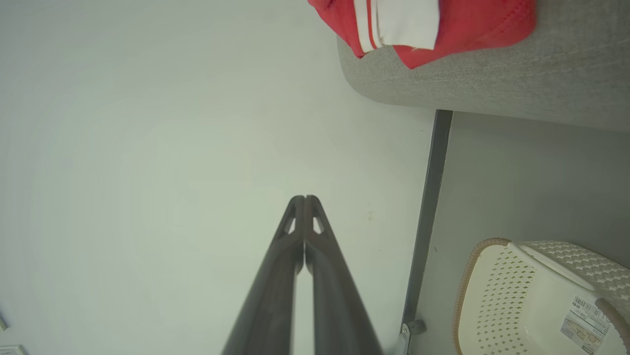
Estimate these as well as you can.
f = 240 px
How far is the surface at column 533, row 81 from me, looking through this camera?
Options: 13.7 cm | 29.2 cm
13.7 cm
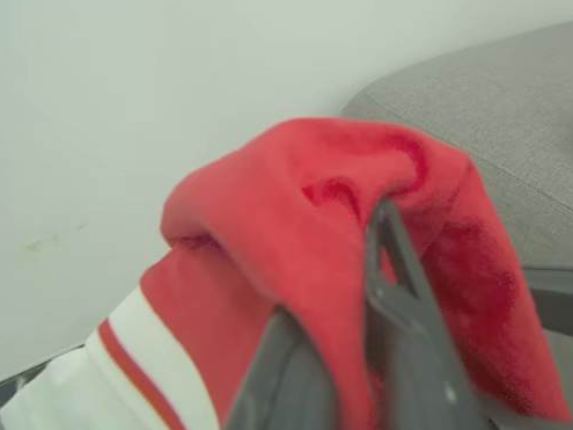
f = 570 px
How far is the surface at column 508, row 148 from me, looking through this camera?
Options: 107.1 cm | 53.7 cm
53.7 cm
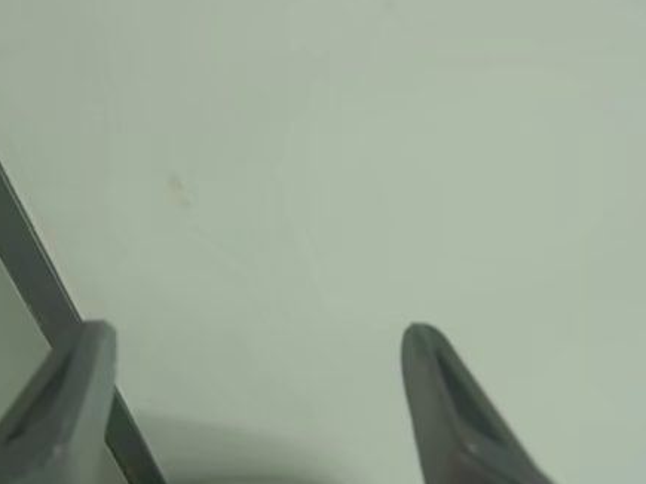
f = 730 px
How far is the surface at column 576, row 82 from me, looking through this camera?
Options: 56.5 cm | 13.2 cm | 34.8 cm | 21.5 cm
56.5 cm
